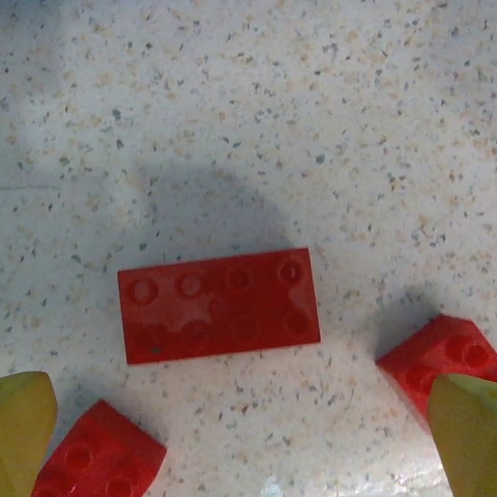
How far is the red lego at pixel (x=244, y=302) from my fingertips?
4.0 centimetres.
